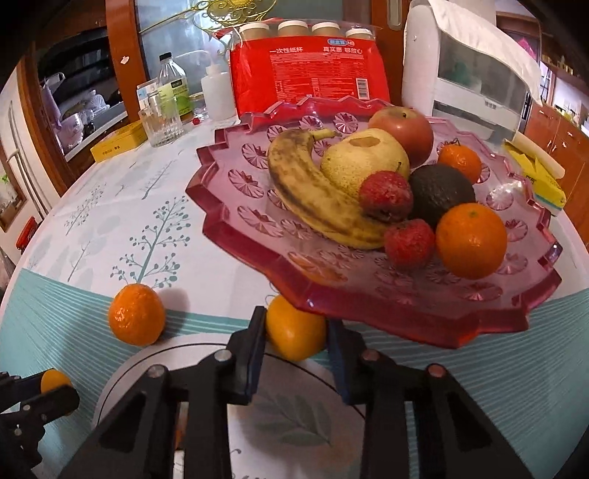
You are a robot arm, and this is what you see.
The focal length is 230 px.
[request] Which of these is closer to the viewer: pixel x=384, y=139 or pixel x=203, y=254?
[reply] Pixel x=384, y=139
[request] Which of these is closer to the viewer: pixel x=242, y=149 or pixel x=324, y=196?
[reply] Pixel x=324, y=196
[request] Which of these is closer to the viewer: pixel x=474, y=158 or pixel x=422, y=385?
[reply] Pixel x=422, y=385
[request] Can you tell how far pixel x=151, y=296 is from the camera?
[reply] Approximately 4.5 inches
